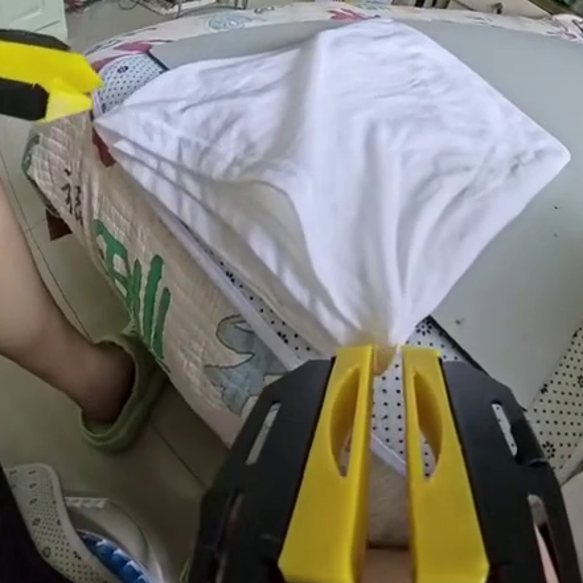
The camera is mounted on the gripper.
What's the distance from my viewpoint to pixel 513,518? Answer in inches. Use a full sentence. Pixel 513,518 has a depth from the camera of 2.0 in.
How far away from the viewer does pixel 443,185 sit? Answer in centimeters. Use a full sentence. Measured from the camera, pixel 443,185 is 25.4 cm away.
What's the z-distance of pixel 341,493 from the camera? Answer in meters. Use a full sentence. The camera sees pixel 341,493 at a depth of 0.066 m.
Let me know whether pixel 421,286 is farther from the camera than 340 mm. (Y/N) N.
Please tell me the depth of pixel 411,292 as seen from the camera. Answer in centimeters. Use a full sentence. The z-distance from the camera to pixel 411,292 is 20.7 cm.
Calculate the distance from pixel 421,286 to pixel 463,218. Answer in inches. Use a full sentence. The segment joining pixel 421,286 and pixel 463,218 has a length of 2.8 in.
